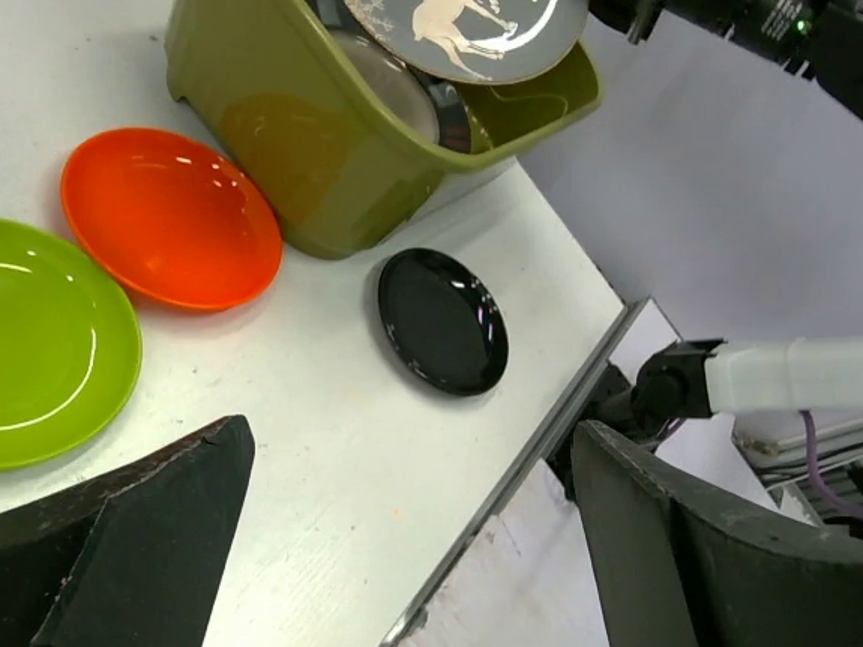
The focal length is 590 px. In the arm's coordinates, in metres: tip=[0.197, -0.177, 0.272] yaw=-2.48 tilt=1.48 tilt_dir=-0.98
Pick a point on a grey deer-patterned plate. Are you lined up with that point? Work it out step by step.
Grey deer-patterned plate: at (466, 41)
Spot straight below the gripper: (143, 594)
Offset right in the picture ≈ 0.085 m
Offset up in the picture ≈ 0.371 m
Picture right, in the arm's axes = (cos(yaw), sin(yaw)) = (cos(-2.48), sin(-2.48)) = (-0.789, -0.614)
Picture up, in the arm's axes = (-sin(yaw), cos(yaw)) = (0.614, -0.789)
Move = offset right · picture right + offset up · picture up = 0.085 · (-0.789, -0.614) + 0.371 · (0.614, -0.789) = (0.161, -0.345) m
Target = tip + move = (0.197, -0.177) + (0.161, -0.345) = (0.358, -0.522) m
Distance to move = √(0.161² + (-0.345)²) = 0.381 m
Lined up (within 0.02 m)? 0.381 ≥ 0.02, so no
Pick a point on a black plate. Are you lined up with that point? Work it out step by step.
Black plate: at (443, 321)
Spot straight below the gripper: (143, 594)
Offset right in the picture ≈ 0.200 m
Offset up in the picture ≈ 0.269 m
Picture right, in the arm's axes = (cos(yaw), sin(yaw)) = (cos(-2.48), sin(-2.48)) = (-0.789, -0.614)
Picture up, in the arm's axes = (-sin(yaw), cos(yaw)) = (0.614, -0.789)
Move = offset right · picture right + offset up · picture up = 0.200 · (-0.789, -0.614) + 0.269 · (0.614, -0.789) = (0.007, -0.335) m
Target = tip + move = (0.197, -0.177) + (0.007, -0.335) = (0.204, -0.512) m
Distance to move = √(0.007² + (-0.335)²) = 0.335 m
Lined up (within 0.02 m)? 0.335 ≥ 0.02, so no
